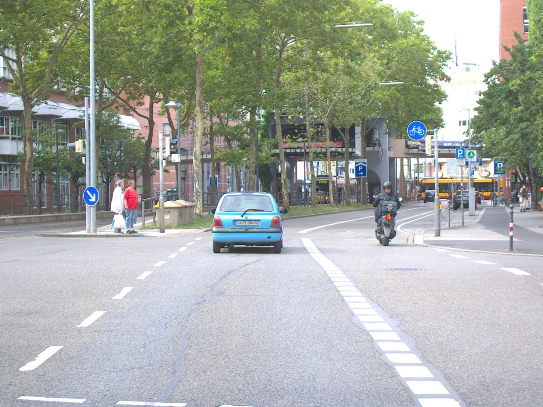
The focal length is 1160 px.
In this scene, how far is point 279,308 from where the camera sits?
1393 cm

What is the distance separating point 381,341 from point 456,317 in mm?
2176

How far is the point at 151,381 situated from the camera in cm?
890

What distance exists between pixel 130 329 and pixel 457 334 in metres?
3.29

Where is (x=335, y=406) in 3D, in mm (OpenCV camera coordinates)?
(438, 1377, 7920)

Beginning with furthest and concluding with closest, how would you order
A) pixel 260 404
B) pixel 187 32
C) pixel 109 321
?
pixel 187 32, pixel 109 321, pixel 260 404

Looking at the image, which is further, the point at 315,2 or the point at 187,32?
the point at 315,2

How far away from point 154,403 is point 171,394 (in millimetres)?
278

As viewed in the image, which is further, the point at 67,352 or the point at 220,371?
the point at 67,352

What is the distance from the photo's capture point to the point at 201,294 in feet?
51.3

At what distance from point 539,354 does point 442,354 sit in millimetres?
855

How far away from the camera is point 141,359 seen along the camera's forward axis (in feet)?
32.2

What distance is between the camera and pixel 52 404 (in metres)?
7.91

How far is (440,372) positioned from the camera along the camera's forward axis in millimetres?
9396

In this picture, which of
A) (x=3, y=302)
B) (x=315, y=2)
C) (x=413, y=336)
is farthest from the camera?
(x=315, y=2)

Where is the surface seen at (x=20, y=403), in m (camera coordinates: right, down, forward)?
(-1.71, 1.36, 7.97)

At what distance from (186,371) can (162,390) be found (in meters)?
0.87

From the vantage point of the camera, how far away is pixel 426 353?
1020cm

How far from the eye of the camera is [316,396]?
830 centimetres

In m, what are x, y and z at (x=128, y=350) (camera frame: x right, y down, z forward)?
(-1.28, 1.31, 10.40)

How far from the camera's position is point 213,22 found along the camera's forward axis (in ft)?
136

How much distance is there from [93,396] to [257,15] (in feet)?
116

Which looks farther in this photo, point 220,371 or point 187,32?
point 187,32
